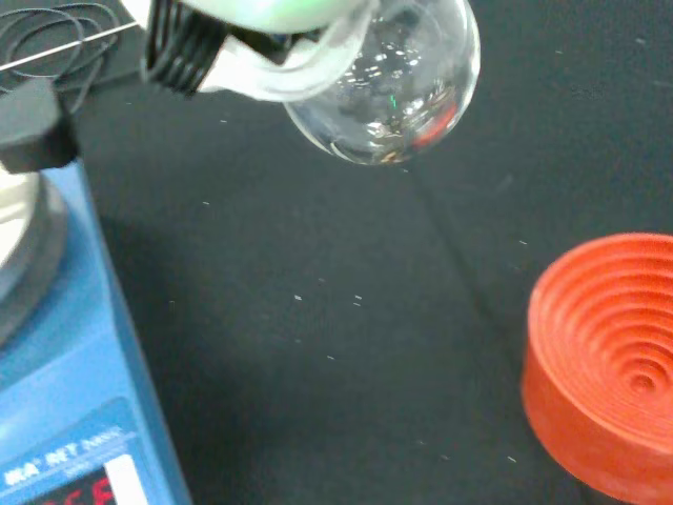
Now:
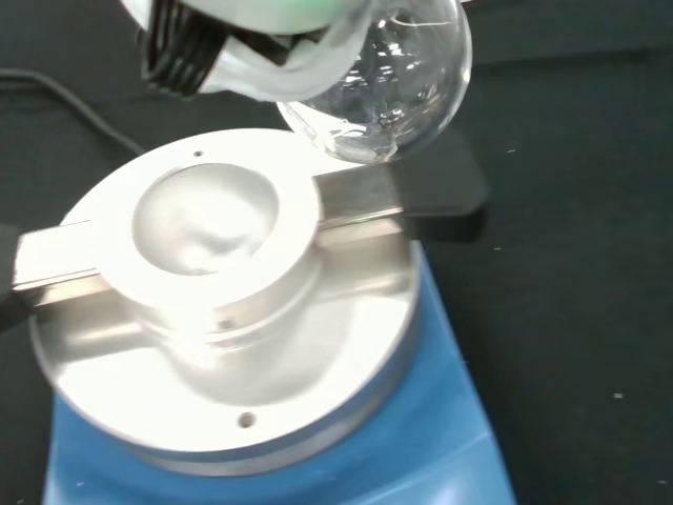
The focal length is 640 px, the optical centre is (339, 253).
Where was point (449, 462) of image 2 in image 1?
[76, 356]
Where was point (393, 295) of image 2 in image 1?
[11, 223]
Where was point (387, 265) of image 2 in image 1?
[10, 201]
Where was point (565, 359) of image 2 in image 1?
[264, 281]
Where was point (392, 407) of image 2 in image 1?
[37, 327]
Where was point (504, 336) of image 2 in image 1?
[213, 273]
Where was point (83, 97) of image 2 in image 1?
out of view
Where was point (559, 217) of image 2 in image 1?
[268, 169]
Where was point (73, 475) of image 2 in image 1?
out of view
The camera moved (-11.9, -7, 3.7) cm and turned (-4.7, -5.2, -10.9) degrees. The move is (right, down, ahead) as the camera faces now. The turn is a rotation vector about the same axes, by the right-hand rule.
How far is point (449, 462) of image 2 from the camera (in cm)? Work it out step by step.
In image 1: (76, 356)
Lens distortion: small
Without the rotation = (76, 356) rotated by (4.7, 5.2, 10.9) degrees = (134, 257)
Shift in x = 134 - 449 = -315 px
Pixels from centre = 134 - 339 = -205 px
Depth = (focal length * move right - pixels from centre * move ahead) / shift = (640 * (-11.9) - (-205) * 3.7) / (-315) = (-7616 - (-758.5)) / (-315) = -6857.5 / (-315) = 21.8 cm
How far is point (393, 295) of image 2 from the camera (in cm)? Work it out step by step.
In image 1: (11, 223)
Lens distortion: small
Without the rotation = (11, 223) rotated by (4.7, 5.2, 10.9) degrees = (94, 118)
Shift in x = 94 - 393 = -299 px
Pixels from centre = 94 - 339 = -245 px
Depth = (focal length * move right - pixels from centre * move ahead) / shift = (640 * (-11.9) - (-245) * 3.7) / (-299) = (-7616 - (-906.5)) / (-299) = -6709.5 / (-299) = 22.4 cm
